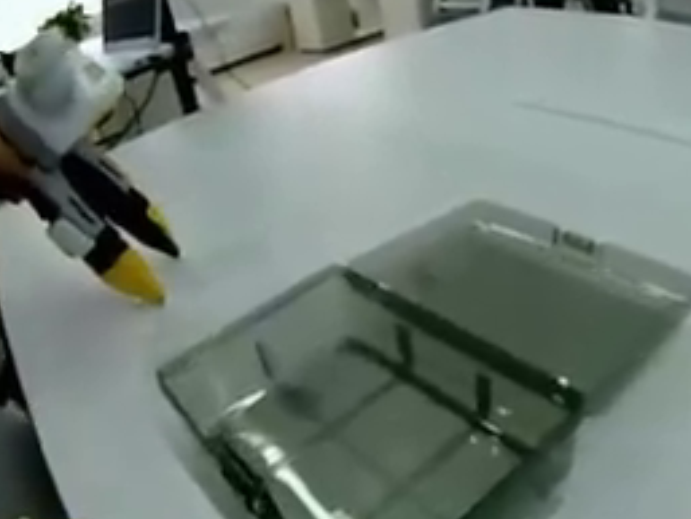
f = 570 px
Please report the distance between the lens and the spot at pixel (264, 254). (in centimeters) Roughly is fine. roughly 43cm
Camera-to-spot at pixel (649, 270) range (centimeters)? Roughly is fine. roughly 28cm
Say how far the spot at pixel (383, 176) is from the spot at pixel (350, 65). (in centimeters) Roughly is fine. roughly 48cm
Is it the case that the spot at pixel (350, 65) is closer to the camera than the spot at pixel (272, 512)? no
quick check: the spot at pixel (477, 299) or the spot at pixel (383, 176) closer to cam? the spot at pixel (477, 299)
